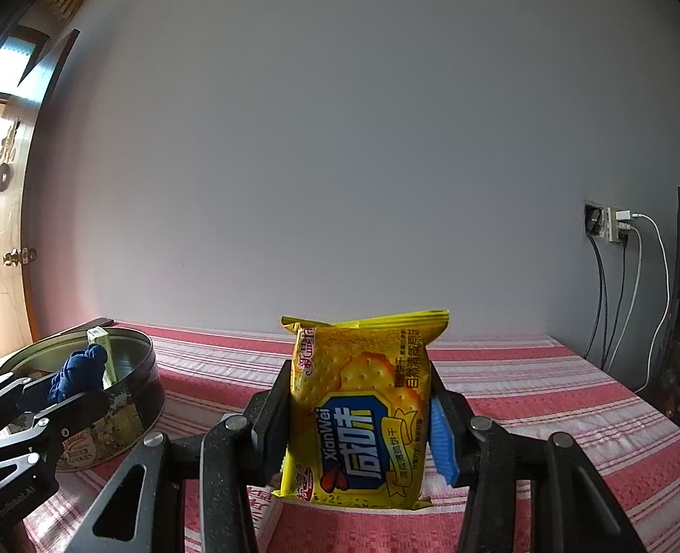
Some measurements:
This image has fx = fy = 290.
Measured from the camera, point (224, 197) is 0.519 m away.
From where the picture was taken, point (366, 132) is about 0.480 m away.
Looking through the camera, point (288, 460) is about 0.085 m away.
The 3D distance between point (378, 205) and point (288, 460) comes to 0.461 m.
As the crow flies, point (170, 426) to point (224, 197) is 0.423 m.
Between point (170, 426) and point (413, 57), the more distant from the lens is point (413, 57).
